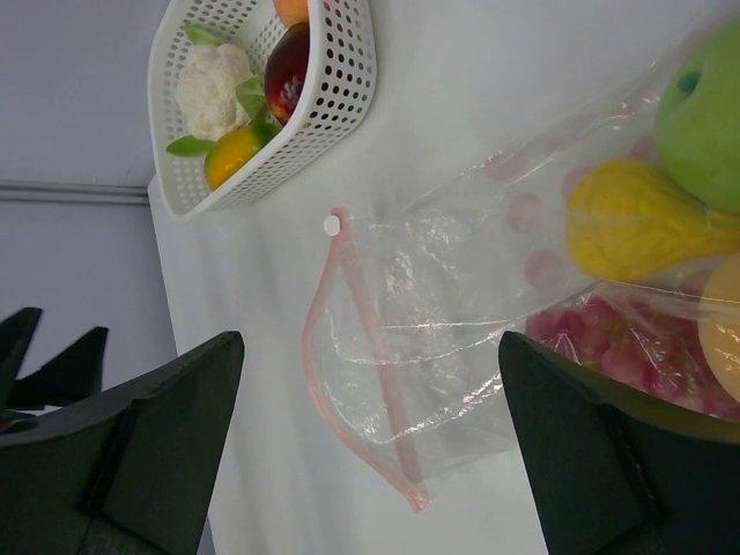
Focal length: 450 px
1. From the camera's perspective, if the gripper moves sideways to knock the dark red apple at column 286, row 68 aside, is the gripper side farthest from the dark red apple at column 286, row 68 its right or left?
right
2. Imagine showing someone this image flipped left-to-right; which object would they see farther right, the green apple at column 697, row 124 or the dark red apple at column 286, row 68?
the dark red apple
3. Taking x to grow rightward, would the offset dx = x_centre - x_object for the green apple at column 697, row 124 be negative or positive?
negative
